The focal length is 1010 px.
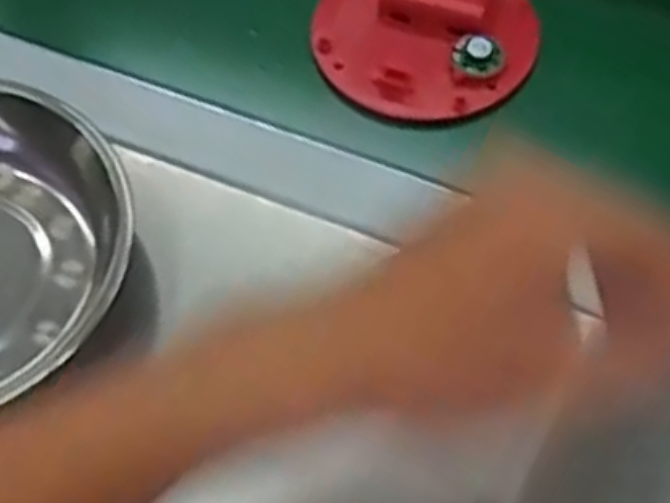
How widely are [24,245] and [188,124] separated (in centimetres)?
51.4

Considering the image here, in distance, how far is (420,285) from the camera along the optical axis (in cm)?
30.1

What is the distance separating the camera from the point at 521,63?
1.818 feet

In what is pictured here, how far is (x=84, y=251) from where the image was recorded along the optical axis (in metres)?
0.509

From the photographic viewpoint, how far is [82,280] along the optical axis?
49.1cm

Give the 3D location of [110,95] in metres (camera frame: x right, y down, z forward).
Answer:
(-0.201, -0.139, 0.955)

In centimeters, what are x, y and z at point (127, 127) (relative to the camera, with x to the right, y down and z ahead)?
(-19.1, -11.3, 97.6)

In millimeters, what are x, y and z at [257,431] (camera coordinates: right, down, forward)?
(-23, 56, 310)

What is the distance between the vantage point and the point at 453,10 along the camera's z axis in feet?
1.828

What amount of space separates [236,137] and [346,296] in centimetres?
72.8

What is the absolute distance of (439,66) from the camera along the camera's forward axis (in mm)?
551

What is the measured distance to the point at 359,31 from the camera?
0.571 meters

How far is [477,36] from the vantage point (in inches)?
21.64

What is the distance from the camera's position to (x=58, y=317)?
47.4 cm

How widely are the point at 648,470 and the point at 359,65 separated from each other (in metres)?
0.286
